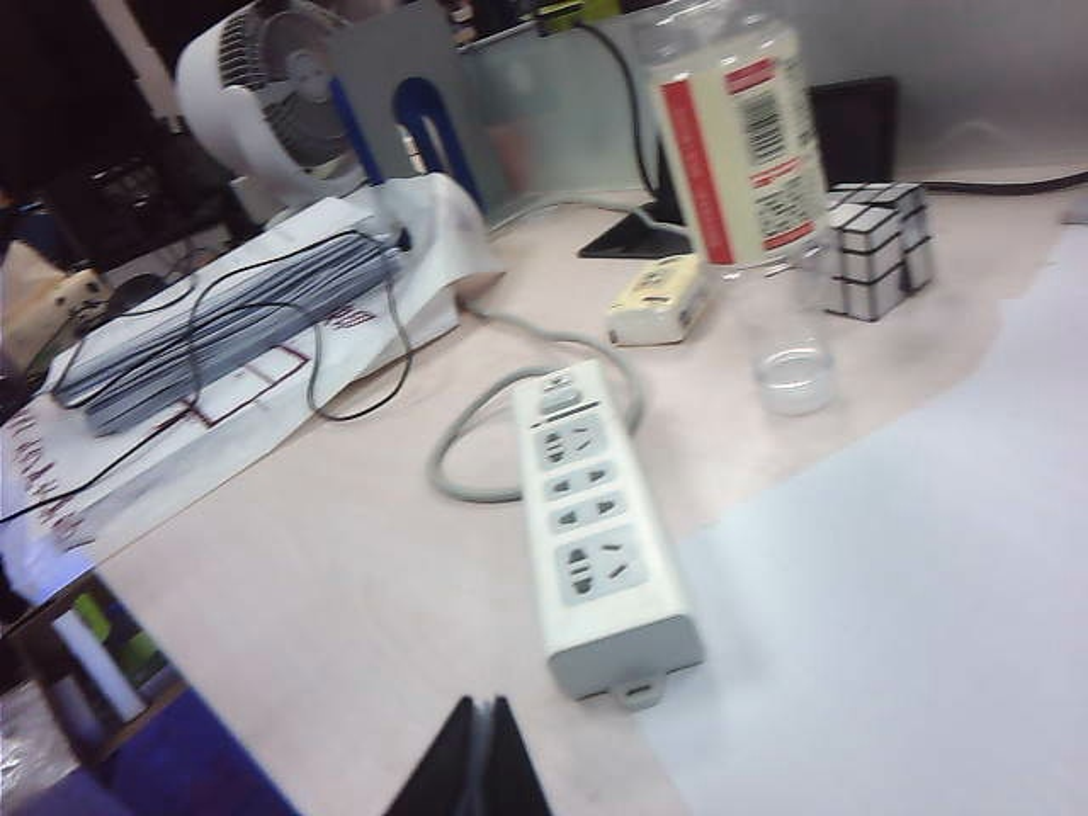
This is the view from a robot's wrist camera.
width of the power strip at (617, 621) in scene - 53 mm.
